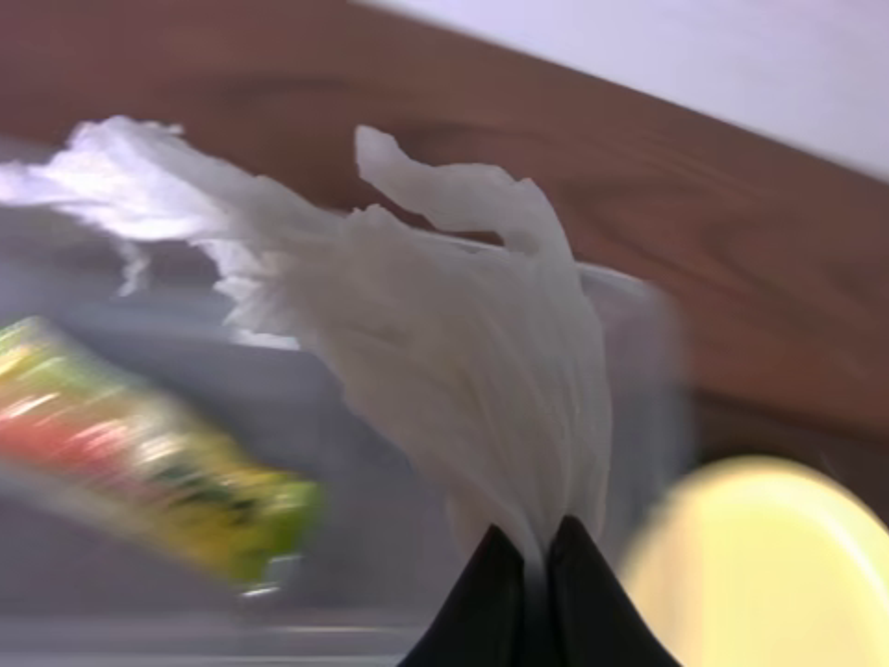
1. How far off are the gripper fingertips from the green-and-orange snack wrapper located at (117,454)?
1) 18.8 cm 2) 167.8 cm 3) 39.0 cm 4) 80.9 cm
1
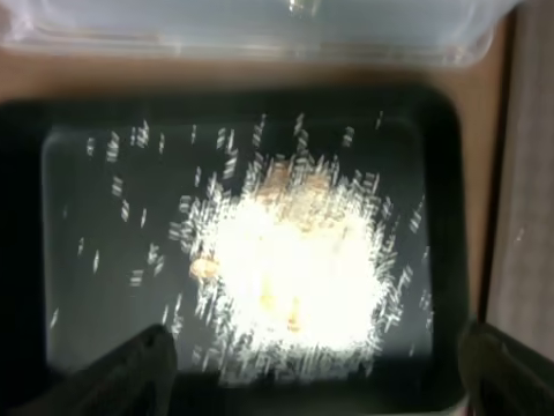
2. How far off are the gripper fingertips from the black tray located at (10,231)?
1) 9.2 cm 2) 14.2 cm 3) 33.3 cm 4) 21.7 cm
4
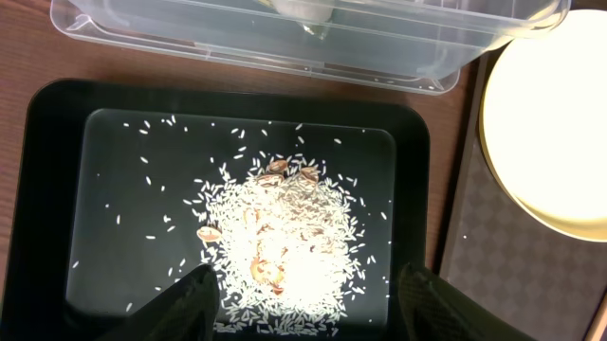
3. How far off are the gripper fingertips from the black tray located at (47,189)?
1) 65.7 cm 2) 21.5 cm 3) 37.6 cm
2
